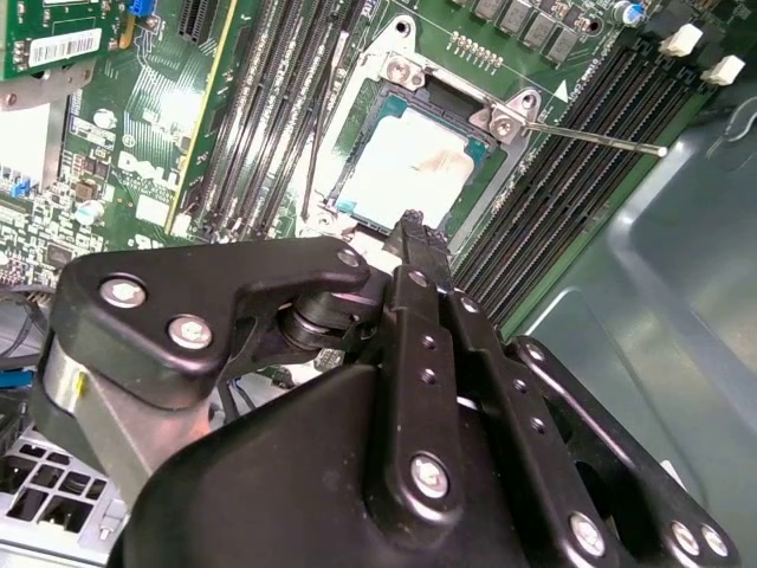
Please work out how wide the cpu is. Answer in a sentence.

The real-world width of the cpu is close to 4.3 cm.

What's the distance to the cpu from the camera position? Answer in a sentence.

From the lens, the cpu is about 19.1 cm away.

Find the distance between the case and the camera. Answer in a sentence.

The depth of the case is 17.3 cm.

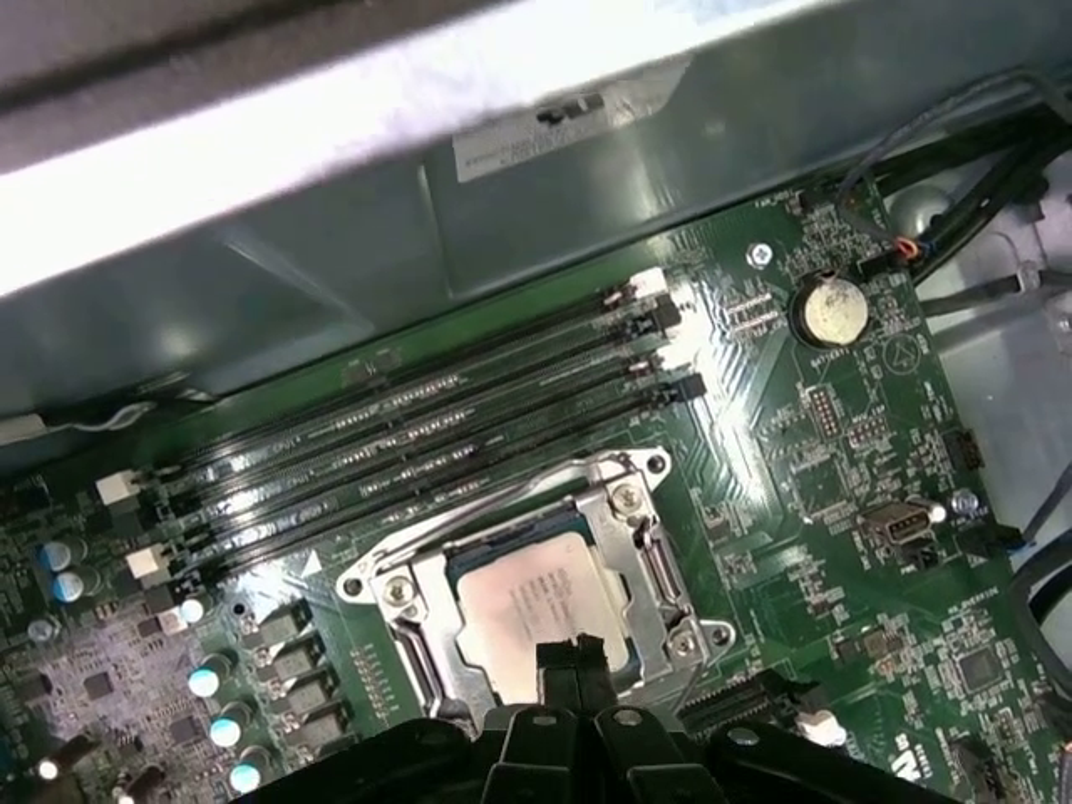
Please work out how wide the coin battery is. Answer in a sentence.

The real-world width of the coin battery is close to 2.3 cm.

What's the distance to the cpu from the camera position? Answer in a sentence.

From the lens, the cpu is about 18.6 cm away.

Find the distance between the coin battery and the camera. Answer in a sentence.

The depth of the coin battery is 19.5 cm.

